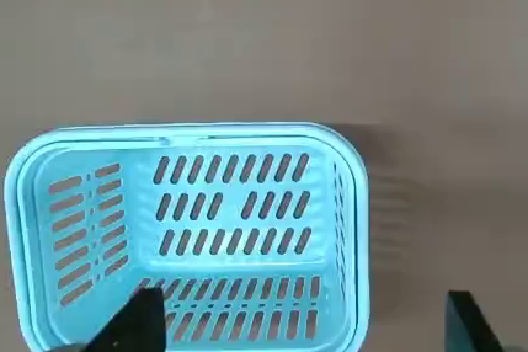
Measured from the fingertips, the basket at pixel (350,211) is 0.273 meters away.
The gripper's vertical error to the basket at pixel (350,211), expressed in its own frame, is 0.044 meters down.
